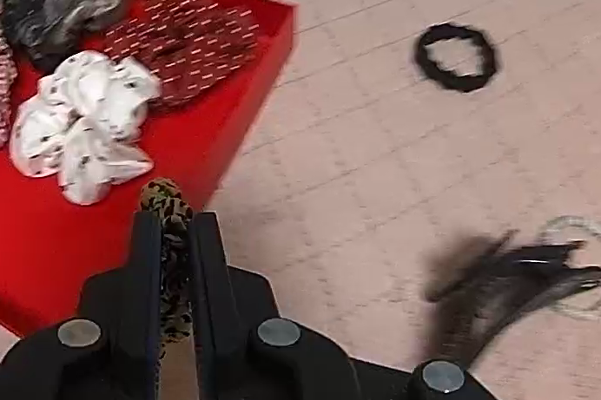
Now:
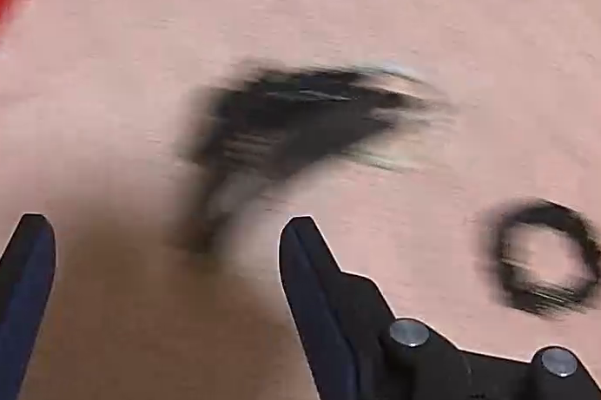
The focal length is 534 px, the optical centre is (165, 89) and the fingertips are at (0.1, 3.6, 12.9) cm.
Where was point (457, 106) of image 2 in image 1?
out of view
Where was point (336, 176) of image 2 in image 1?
[535, 323]
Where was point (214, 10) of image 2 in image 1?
[447, 147]
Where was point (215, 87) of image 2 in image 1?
[453, 233]
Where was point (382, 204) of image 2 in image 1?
[563, 348]
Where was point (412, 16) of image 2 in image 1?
out of view
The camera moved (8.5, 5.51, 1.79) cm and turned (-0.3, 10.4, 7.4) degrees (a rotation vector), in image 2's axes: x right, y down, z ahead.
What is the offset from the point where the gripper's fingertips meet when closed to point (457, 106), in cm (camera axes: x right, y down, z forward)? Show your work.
Match in image 1: out of view, so can't triangulate
Depth ~ 22.3 cm
Right of the camera ~ 13.7 cm
Down from the camera ~ 0.8 cm
Offset = (right, down, depth) - fingertips = (13.7, 0.8, 22.3) - (0.1, 3.6, 12.9) = (13.6, -2.8, 9.4) cm
Is that point where the fingertips would close? no
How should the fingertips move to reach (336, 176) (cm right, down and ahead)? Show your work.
Match in image 1: (535, 323)
Lens distortion: too large to triangulate
Depth ~ 20.9 cm
Right of the camera ~ 7.0 cm
Down from the camera ~ 3.6 cm
Offset = (right, down, depth) - fingertips = (7.0, 3.6, 20.9) - (0.1, 3.6, 12.9) = (6.9, 0.0, 8.0) cm
Is that point where the fingertips would close? no
